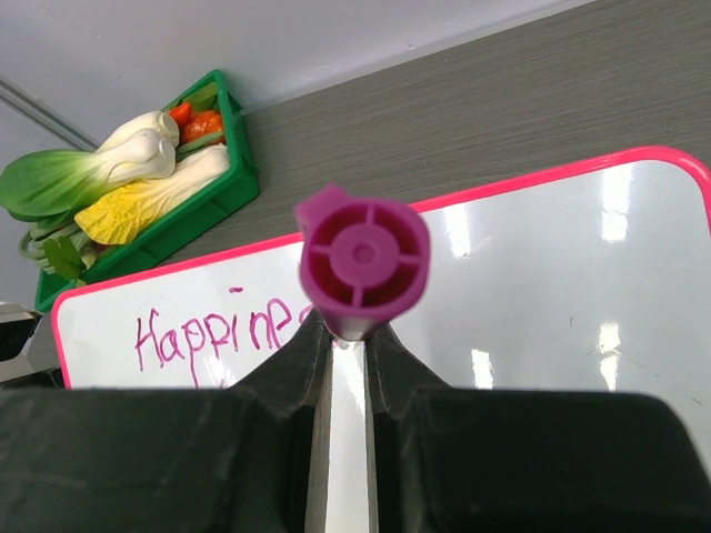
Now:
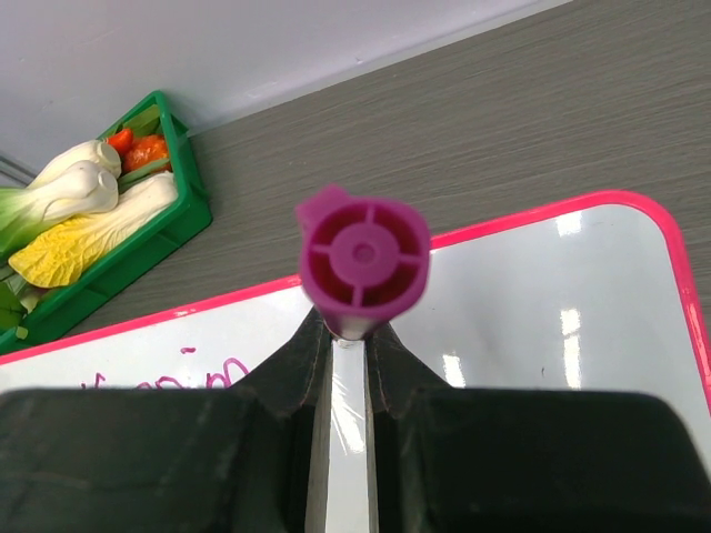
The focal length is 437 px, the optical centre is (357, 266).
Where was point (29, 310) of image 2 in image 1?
[87, 266]
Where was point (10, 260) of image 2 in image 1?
[76, 217]
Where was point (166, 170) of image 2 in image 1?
[220, 143]
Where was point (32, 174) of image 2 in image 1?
[96, 145]
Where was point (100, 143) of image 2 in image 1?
[162, 114]
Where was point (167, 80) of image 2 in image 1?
[226, 60]
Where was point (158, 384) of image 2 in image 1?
[206, 321]
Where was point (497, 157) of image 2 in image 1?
[542, 140]
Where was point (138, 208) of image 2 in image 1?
[192, 176]
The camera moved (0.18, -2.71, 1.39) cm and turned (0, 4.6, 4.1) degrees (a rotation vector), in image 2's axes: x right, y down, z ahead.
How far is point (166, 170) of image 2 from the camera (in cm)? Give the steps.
Same point in image 1: (220, 143)
Lens distortion: small
With the camera's turn undone = (220, 143) rotated by (0, -4.6, -4.1) degrees = (172, 151)
Shift in y = 151 - 170 = -19 px
Pixels from centre = 151 - 266 = -115 px
Depth = (focal length · move down - pixels from centre · move ahead) / shift = (437 · (-2.71) - (-115) · 1.39) / (-19) = (-1184.27 - (-159.85)) / (-19) = -1024.42 / (-19) = 53.9 cm
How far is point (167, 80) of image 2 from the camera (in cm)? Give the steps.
Same point in image 1: (226, 60)
Lens distortion: small
With the camera's turn undone = (226, 60) rotated by (0, -4.6, -4.1) degrees = (172, 65)
Shift in y = 65 - 80 = -15 px
Pixels from centre = 65 - 266 = -201 px
Depth = (focal length · move down - pixels from centre · move ahead) / shift = (437 · (-2.71) - (-201) · 1.39) / (-15) = (-1184.27 - (-279.39)) / (-15) = -904.88 / (-15) = 60.3 cm
